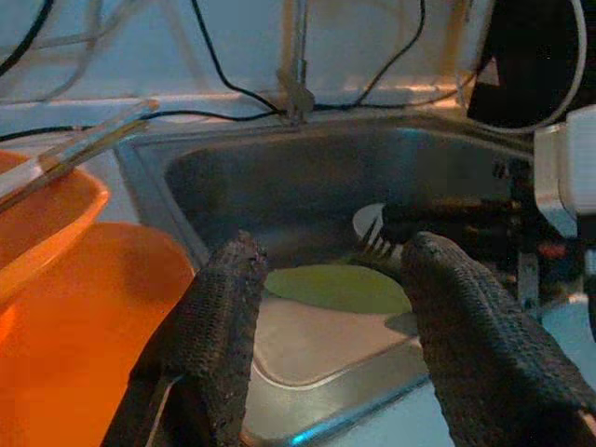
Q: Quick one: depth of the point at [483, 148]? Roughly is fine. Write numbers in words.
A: Fifty-seven centimetres
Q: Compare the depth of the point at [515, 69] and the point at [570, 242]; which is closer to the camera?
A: The point at [570, 242]
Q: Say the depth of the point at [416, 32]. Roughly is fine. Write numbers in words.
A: Sixty-eight centimetres
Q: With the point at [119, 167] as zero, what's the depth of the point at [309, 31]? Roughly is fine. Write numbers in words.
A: Nineteen centimetres
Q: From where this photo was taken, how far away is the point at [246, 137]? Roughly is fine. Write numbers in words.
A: Fifty-one centimetres
